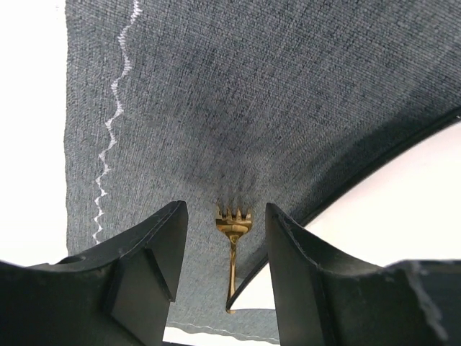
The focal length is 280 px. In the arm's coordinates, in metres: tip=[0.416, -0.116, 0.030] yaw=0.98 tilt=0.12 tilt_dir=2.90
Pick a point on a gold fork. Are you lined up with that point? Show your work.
Gold fork: pixel (235, 226)
Going straight down, the gripper lands at: (226, 187)
Offset right in the picture ≈ 0.006 m
Offset up in the picture ≈ -0.034 m
Picture right, in the arm's axes = (cos(yaw), sin(yaw)) = (cos(0.98), sin(0.98)) = (0.557, 0.830)
Picture up, in the arm's axes = (-sin(yaw), cos(yaw)) = (-0.830, 0.557)
Move = offset right × picture right + offset up × picture up = 0.006 × (0.557, 0.830) + (-0.034) × (-0.830, 0.557) = (0.032, -0.014) m
New position = tip + move = (0.416, -0.116) + (0.032, -0.014) = (0.448, -0.130) m
Length of the move = √(0.032² + (-0.014)²) = 0.035 m
Lined up (within 0.02 m)? 0.035 ≥ 0.02, so no
